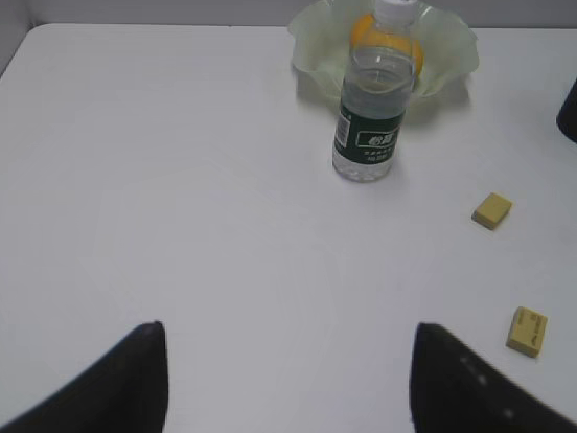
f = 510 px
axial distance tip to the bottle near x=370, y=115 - 34.4 centimetres.
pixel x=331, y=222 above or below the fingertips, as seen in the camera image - Above.
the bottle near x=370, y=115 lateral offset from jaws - Right: 7.7 centimetres.
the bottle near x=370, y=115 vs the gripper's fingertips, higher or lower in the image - Higher.
